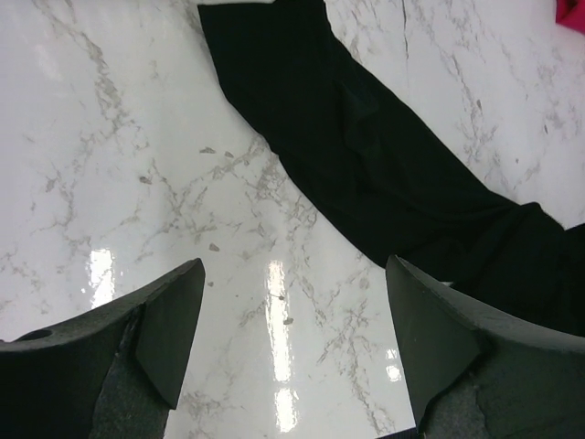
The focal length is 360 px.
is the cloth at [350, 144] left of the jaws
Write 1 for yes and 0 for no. 0
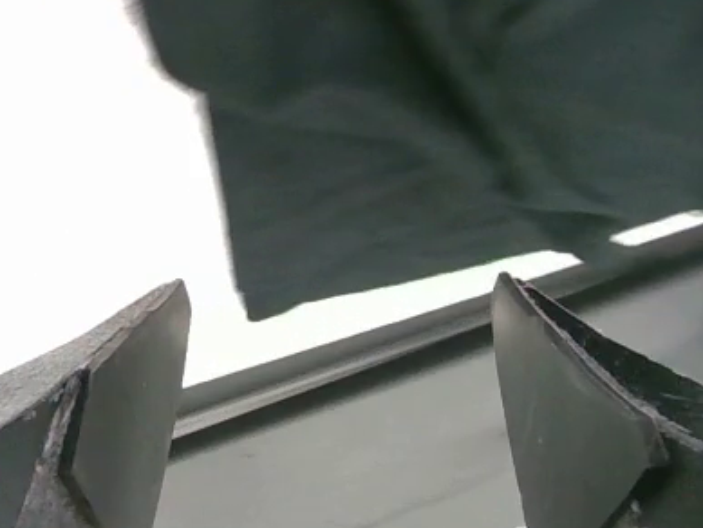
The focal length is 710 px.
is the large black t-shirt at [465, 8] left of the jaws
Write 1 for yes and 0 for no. 0
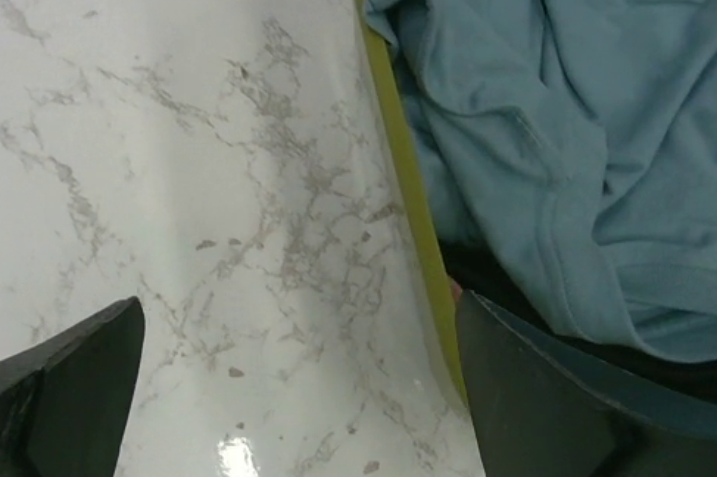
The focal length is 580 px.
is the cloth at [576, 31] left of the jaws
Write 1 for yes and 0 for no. 0
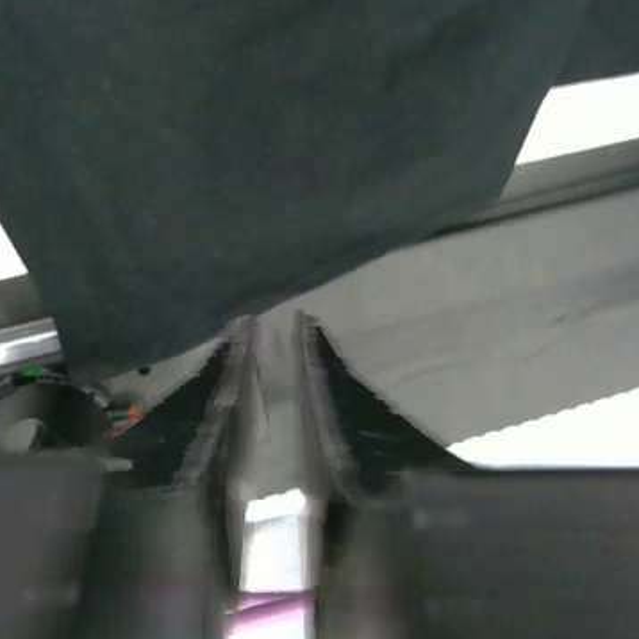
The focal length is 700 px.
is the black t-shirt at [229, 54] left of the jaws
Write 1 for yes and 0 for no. 1
